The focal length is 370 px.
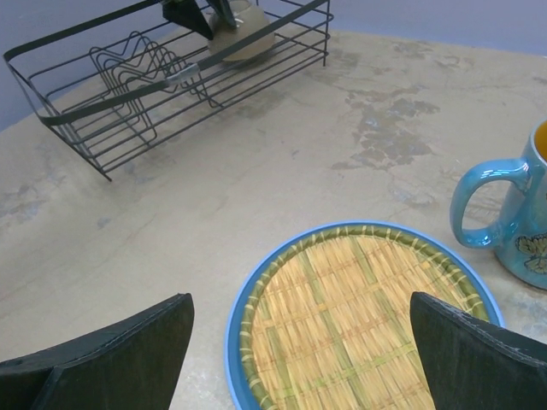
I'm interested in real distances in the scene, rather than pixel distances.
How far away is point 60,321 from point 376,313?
284 mm

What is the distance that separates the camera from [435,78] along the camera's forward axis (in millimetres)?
514

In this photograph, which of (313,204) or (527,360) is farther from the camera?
(313,204)

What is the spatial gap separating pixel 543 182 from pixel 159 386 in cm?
24.8

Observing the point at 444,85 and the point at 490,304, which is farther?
the point at 444,85

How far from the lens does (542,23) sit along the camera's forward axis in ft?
1.60

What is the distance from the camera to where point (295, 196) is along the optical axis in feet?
1.32

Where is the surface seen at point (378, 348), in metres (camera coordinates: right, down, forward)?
(0.076, 0.104, 0.261)

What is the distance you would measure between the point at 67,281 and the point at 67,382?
35.9cm

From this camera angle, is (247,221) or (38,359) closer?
(38,359)

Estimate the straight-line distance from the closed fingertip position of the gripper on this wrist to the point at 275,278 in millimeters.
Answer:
164

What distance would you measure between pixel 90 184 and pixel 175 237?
17.2cm

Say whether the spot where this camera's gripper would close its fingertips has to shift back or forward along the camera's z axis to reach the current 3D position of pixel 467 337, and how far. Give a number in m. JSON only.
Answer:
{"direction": "back", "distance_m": 0.055}

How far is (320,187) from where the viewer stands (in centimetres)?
40.6

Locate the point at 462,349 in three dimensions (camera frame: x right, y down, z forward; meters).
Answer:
(0.050, 0.038, 0.093)

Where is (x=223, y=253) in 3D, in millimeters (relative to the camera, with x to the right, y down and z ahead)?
(-48, 48, 370)

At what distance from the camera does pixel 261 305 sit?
294mm

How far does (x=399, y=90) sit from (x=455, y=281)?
32.6 cm

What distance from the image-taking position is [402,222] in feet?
1.15

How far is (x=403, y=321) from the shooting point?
0.885ft

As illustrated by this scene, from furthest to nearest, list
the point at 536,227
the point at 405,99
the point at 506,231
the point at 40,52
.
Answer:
the point at 40,52 > the point at 405,99 > the point at 506,231 > the point at 536,227

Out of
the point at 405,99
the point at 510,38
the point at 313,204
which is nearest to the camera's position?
the point at 313,204

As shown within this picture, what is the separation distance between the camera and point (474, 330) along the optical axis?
9.1 cm

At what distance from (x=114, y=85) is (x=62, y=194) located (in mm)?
272

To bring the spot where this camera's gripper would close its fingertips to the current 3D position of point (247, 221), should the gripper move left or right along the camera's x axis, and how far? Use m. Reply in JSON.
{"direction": "left", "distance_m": 0.036}

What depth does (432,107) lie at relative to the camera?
469 millimetres

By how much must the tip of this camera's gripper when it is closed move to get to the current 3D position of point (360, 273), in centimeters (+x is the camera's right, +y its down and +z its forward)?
(6.2, 1.9, 15.7)
